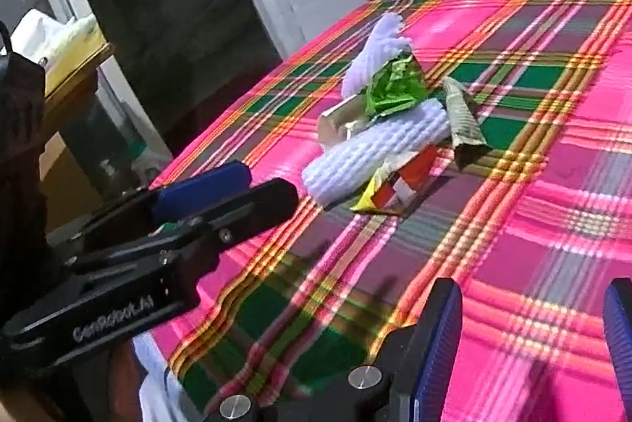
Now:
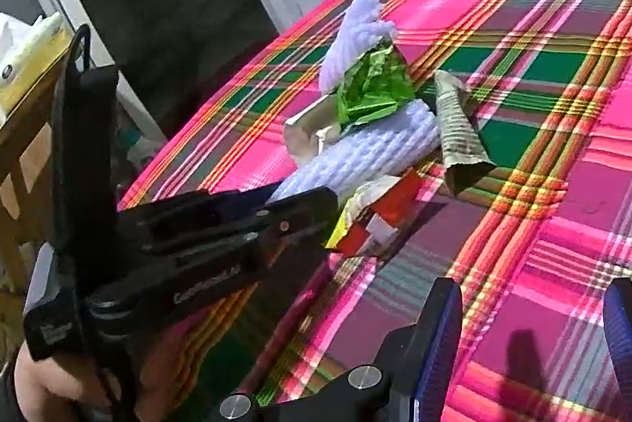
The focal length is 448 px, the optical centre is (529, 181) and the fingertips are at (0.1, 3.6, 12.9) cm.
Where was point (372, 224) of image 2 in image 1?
[398, 184]
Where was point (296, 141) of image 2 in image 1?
[327, 131]
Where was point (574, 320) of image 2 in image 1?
[552, 249]
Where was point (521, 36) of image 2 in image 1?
[513, 54]
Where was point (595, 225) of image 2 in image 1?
[568, 185]
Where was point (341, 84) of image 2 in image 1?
[368, 86]
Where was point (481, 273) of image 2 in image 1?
[481, 221]
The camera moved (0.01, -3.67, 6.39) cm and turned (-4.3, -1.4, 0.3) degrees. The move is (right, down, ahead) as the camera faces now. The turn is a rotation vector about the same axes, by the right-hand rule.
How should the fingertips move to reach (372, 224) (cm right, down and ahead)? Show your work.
In image 1: (398, 184)
Lens distortion: small
Corrected for the turn = (398, 184) rotated by (4.3, 1.4, -0.3) degrees = (409, 151)
Shift in y = 151 − 224 = -73 px
Pixels from centre = 151 − 181 = -30 px
Depth = (focal length × move down − pixels from centre × move ahead) / shift = (448 × (-3.67) − (-30) × 6.39) / (-73) = (-1644.16 − (-191.7)) / (-73) = -1452.46 / (-73) = 19.9 cm
Right of the camera ≈ -7.3 cm
Down from the camera ≈ 2.0 cm
From the fingertips = (right, down, depth) − fingertips = (-7.3, 2.0, 19.9) − (0.1, 3.6, 12.9) = (-7.4, -1.6, 7.0) cm
Between the fingers? no
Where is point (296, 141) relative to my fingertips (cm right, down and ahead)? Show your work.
In image 1: (327, 131)
Lens distortion: noticeable, but triangulation still works here
Corrected for the turn = (327, 131) rotated by (4.3, 1.4, -0.3) degrees = (338, 98)
Shift in y = 98 − 141 = -43 px
Pixels from centre = 98 − 181 = -83 px
Depth = (focal length × move down − pixels from centre × move ahead) / shift = (448 × (-3.67) − (-83) × 6.39) / (-43) = (-1644.16 − (-530.37)) / (-43) = -1113.79 / (-43) = 25.9 cm
Right of the camera ≈ -15.0 cm
Down from the camera ≈ -2.5 cm
From the fingertips = (right, down, depth) − fingertips = (-15.0, -2.5, 25.9) − (0.1, 3.6, 12.9) = (-15.1, -6.1, 13.0) cm
Between the fingers? no
